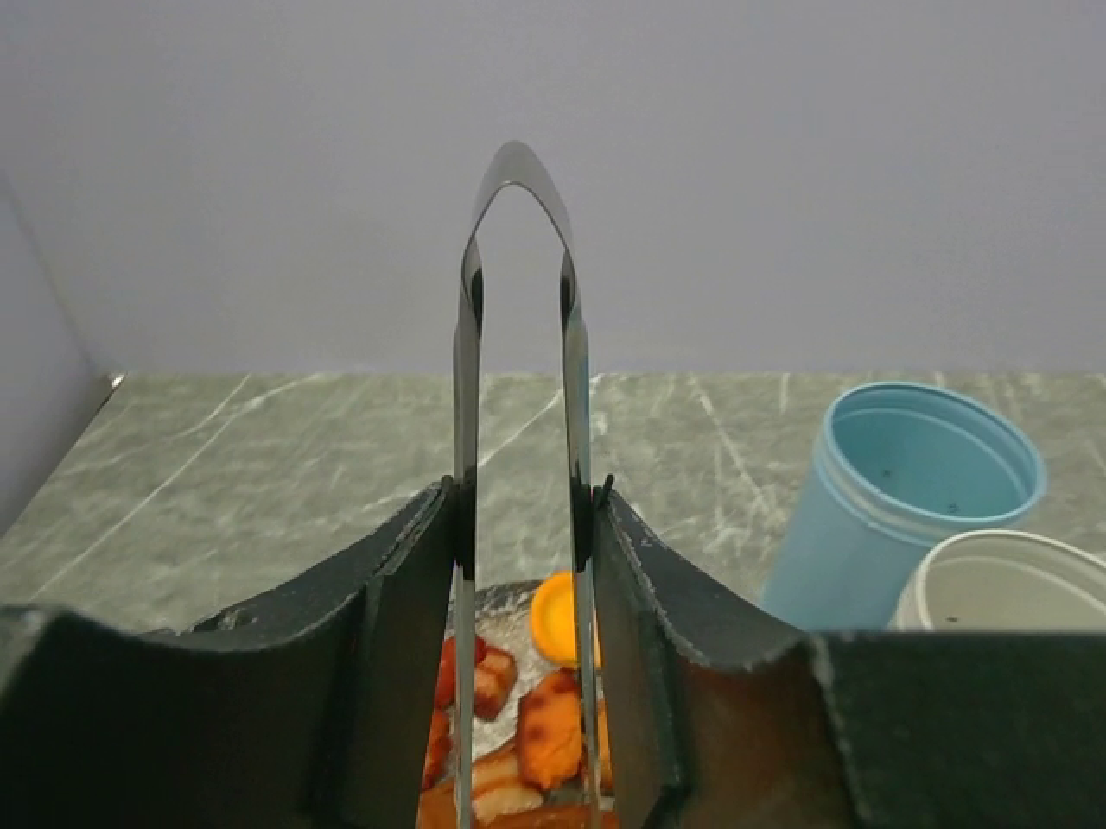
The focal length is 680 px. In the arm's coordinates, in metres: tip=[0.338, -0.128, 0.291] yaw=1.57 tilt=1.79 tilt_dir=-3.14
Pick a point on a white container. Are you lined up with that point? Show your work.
White container: pixel (989, 579)
Spot straight below the gripper: below the image
Gap right in the image ≈ 0.217 m
Gap up in the image ≈ 0.097 m
Image right, in the arm's axes = (cos(yaw), sin(yaw)) = (cos(1.57), sin(1.57)) = (0.001, 1.000)
Image up, in the arm's axes = (-sin(yaw), cos(yaw)) = (-1.000, 0.001)
Move = gap right * image right + gap up * image up = 0.217 * (0.001, 1.000) + 0.097 * (-1.000, 0.001) = (-0.097, 0.217) m
Goal = tip + move = (0.338, -0.128) + (-0.097, 0.217) = (0.241, 0.089) m
Length of the move = sqrt((-0.097)^2 + 0.217^2) = 0.238 m
Lined up (within 0.02 m)? 0.238 >= 0.02, so no
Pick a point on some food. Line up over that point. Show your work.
Food: pixel (550, 741)
Spot straight below the gripper: below the image
Gap right in the image ≈ 0.013 m
Gap up in the image ≈ 0.061 m
Image right, in the arm's axes = (cos(yaw), sin(yaw)) = (cos(1.57), sin(1.57)) = (0.001, 1.000)
Image up, in the arm's axes = (-sin(yaw), cos(yaw)) = (-1.000, 0.001)
Move = gap right * image right + gap up * image up = 0.013 * (0.001, 1.000) + 0.061 * (-1.000, 0.001) = (-0.061, 0.013) m
Goal = tip + move = (0.338, -0.128) + (-0.061, 0.013) = (0.277, -0.115) m
Length of the move = sqrt((-0.061)^2 + 0.013^2) = 0.062 m
Lined up already (within 0.02 m)? 0.062 >= 0.02, so no
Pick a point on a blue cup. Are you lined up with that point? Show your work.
Blue cup: pixel (916, 467)
Spot straight below the gripper: below the image
Gap right in the image ≈ 0.229 m
Gap up in the image ≈ 0.195 m
Image right, in the arm's axes = (cos(yaw), sin(yaw)) = (cos(1.57), sin(1.57)) = (0.001, 1.000)
Image up, in the arm's axes = (-sin(yaw), cos(yaw)) = (-1.000, 0.001)
Move = gap right * image right + gap up * image up = 0.229 * (0.001, 1.000) + 0.195 * (-1.000, 0.001) = (-0.195, 0.229) m
Goal = tip + move = (0.338, -0.128) + (-0.195, 0.229) = (0.143, 0.101) m
Length of the move = sqrt((-0.195)^2 + 0.229^2) = 0.301 m
Lined up (within 0.02 m)? 0.301 >= 0.02, so no
